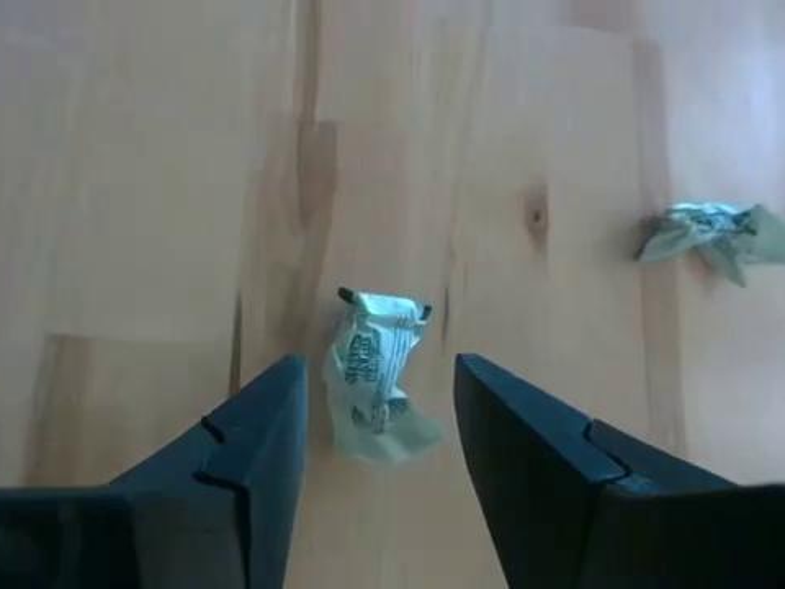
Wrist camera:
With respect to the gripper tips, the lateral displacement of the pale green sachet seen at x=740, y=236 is 107 mm to the right.
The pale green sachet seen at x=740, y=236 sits 156 mm from the camera.
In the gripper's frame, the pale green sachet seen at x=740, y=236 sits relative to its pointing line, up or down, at 16 mm up.
